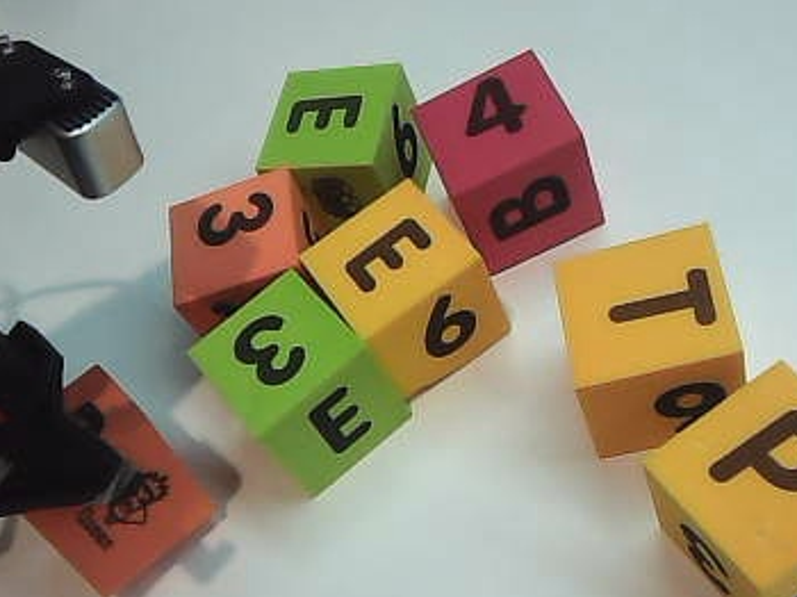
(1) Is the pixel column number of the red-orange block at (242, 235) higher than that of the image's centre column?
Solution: No.
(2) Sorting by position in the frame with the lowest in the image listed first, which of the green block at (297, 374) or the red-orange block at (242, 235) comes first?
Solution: The green block.
